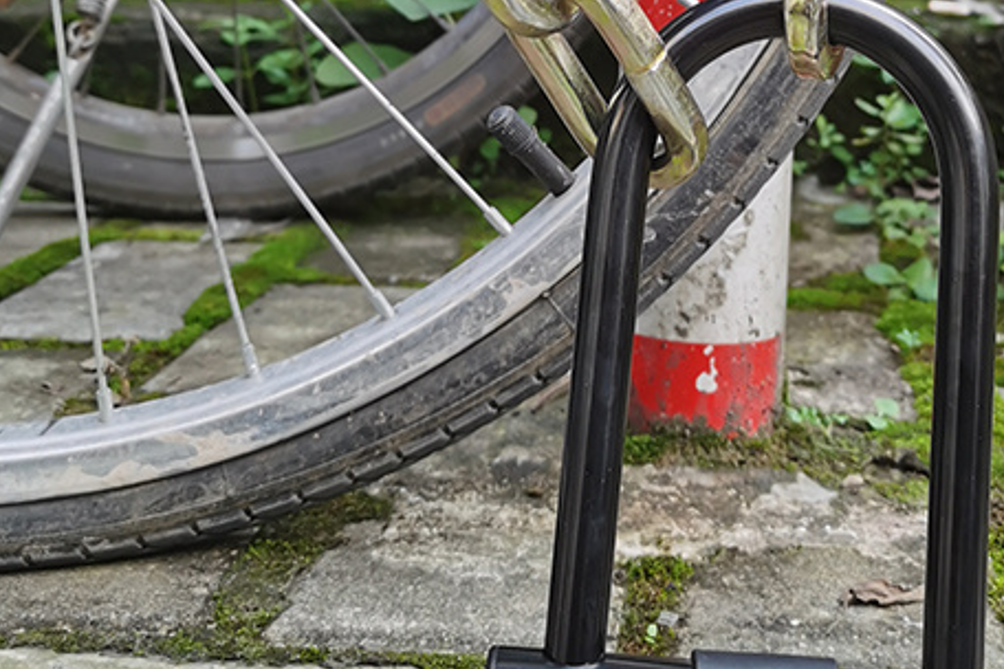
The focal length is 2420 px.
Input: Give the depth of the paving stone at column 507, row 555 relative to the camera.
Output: 0.831 m.
